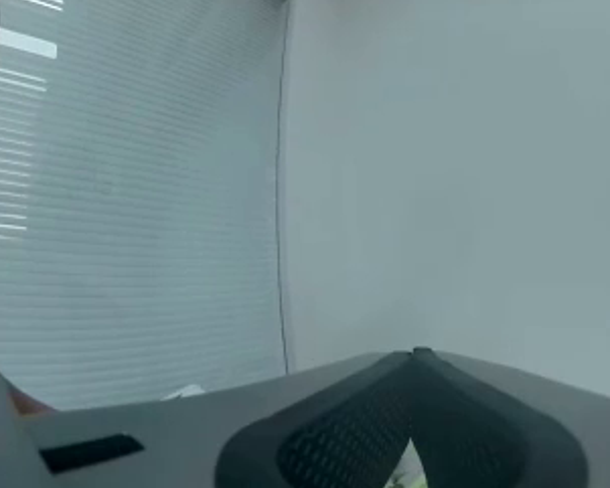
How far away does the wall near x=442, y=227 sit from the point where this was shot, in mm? About 822 mm.
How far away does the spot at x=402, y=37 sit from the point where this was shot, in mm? About 941 mm.
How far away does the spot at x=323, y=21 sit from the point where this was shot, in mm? About 1177 mm.
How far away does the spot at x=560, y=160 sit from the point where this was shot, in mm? About 546 mm.
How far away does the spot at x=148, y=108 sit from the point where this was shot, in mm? About 843 mm.
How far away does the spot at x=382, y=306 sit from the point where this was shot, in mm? About 1003 mm.
